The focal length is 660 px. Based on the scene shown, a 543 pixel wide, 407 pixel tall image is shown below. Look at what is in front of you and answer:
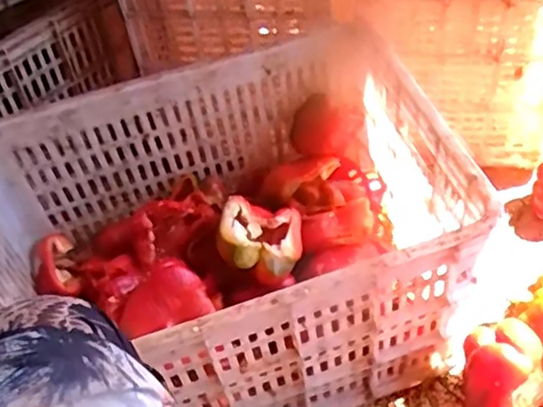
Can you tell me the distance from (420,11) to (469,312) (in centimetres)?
45.7

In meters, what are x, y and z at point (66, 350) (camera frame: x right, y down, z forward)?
(-0.128, 0.092, 0.413)

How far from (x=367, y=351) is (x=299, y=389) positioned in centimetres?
8.7

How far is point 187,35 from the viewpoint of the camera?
0.963 m

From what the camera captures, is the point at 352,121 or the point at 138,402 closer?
the point at 138,402

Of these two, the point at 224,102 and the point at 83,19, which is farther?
the point at 83,19

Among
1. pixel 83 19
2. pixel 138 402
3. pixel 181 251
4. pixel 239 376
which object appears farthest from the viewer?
pixel 83 19

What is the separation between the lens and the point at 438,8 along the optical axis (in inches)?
33.32

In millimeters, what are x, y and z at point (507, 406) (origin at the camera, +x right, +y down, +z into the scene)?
(268, 230, 725)

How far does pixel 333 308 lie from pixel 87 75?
631 mm

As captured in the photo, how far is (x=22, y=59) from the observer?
0.821 m

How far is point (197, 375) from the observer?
60.6 cm

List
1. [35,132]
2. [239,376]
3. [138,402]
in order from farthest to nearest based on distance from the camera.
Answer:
[35,132] → [239,376] → [138,402]

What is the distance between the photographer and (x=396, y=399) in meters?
0.802

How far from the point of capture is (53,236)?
0.873 meters

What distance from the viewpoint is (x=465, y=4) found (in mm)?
841

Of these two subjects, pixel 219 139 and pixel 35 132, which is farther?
pixel 219 139

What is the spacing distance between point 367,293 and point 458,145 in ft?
0.591

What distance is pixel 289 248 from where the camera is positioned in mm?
778

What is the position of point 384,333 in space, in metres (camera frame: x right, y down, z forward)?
(0.118, 0.136, 0.679)

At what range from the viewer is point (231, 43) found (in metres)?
0.884

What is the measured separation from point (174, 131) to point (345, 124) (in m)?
0.227

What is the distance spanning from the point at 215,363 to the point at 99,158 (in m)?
0.312
